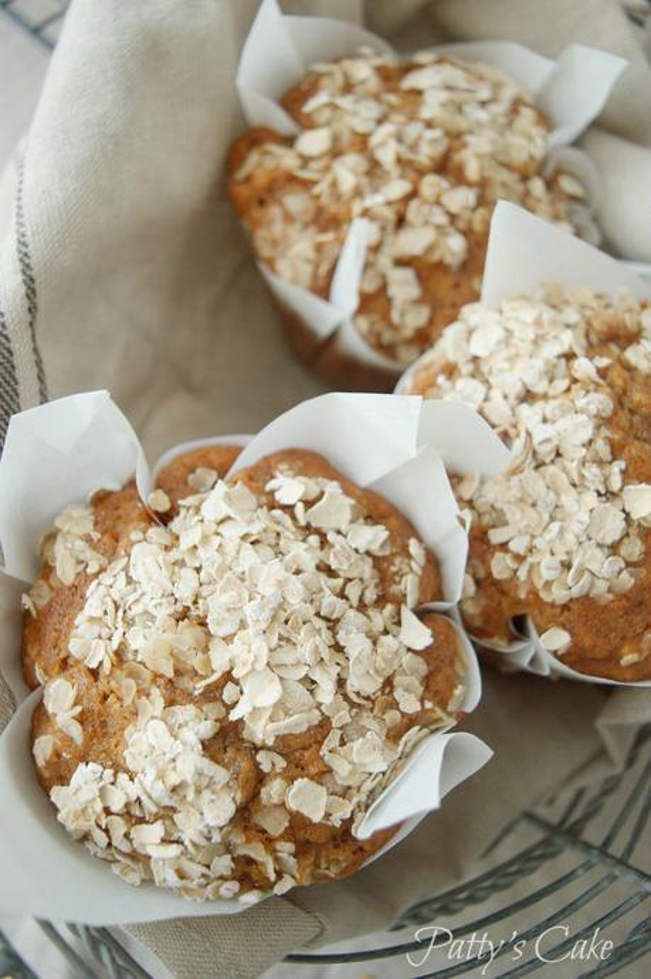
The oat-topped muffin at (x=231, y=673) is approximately 7cm in width.
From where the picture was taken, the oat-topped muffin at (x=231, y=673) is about 25cm away.
